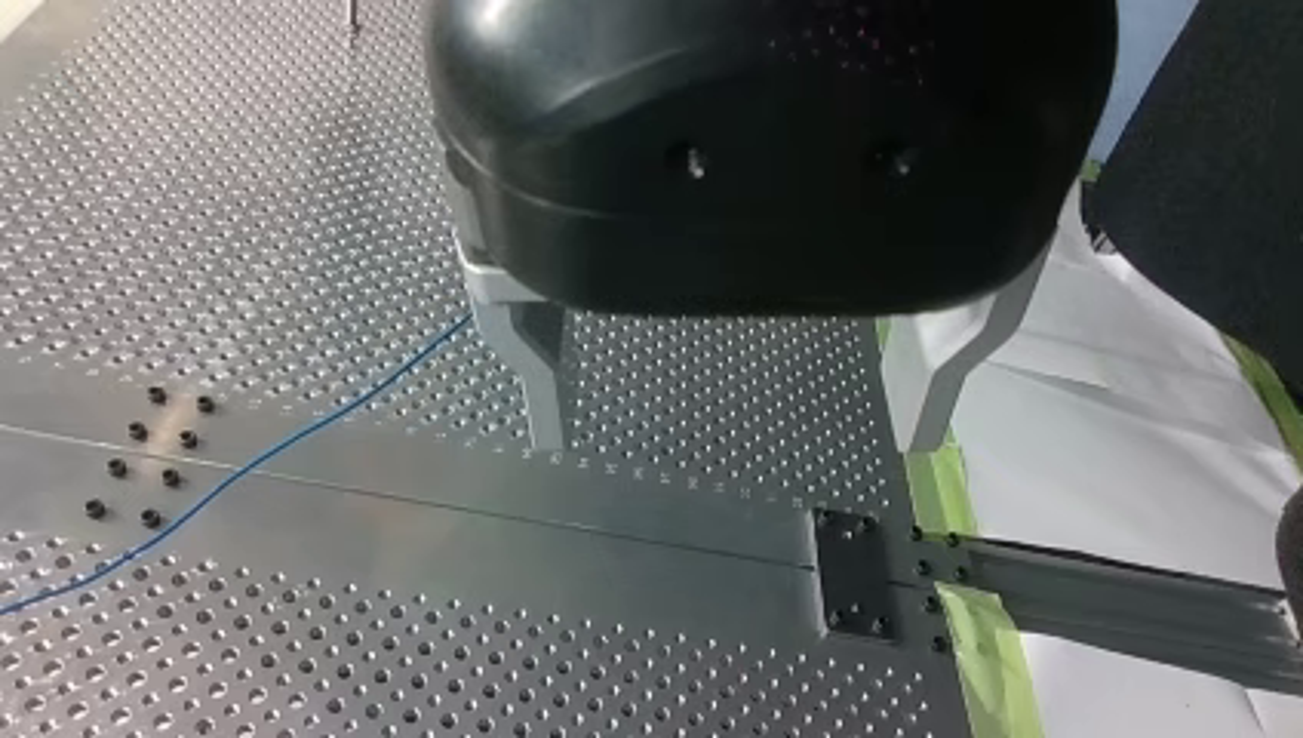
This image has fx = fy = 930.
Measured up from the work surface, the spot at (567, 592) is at 0.0 centimeters.
